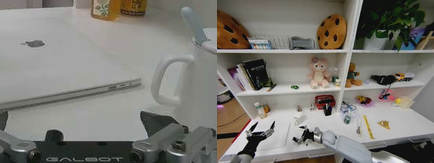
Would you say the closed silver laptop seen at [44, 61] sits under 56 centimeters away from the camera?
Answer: yes
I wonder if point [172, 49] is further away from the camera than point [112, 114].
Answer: yes
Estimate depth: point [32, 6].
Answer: approximately 216.0 centimeters
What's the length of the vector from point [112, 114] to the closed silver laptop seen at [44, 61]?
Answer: approximately 13.6 centimeters
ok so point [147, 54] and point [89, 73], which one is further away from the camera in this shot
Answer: point [147, 54]
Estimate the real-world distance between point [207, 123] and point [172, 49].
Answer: approximately 26.8 centimeters
